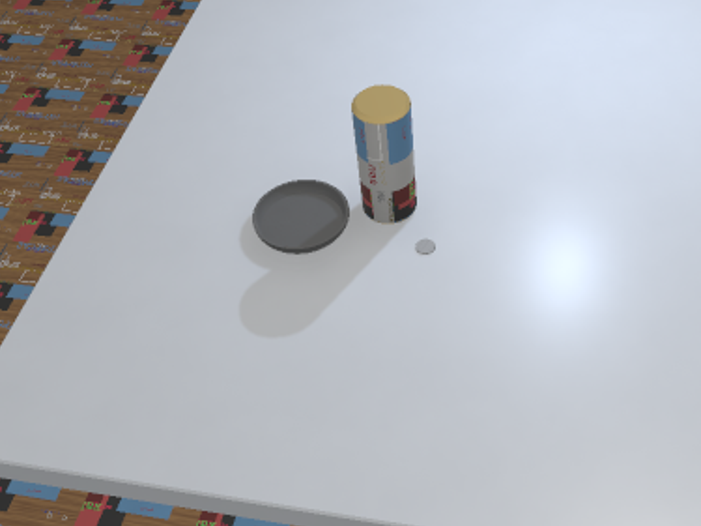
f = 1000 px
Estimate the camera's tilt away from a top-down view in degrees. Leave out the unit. 42
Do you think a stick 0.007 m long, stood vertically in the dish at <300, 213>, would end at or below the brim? yes
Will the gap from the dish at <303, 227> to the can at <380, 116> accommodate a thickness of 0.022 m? no
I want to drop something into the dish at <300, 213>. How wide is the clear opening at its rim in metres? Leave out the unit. 0.089
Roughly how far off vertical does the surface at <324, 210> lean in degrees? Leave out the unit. 90
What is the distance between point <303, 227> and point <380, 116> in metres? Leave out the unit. 0.154
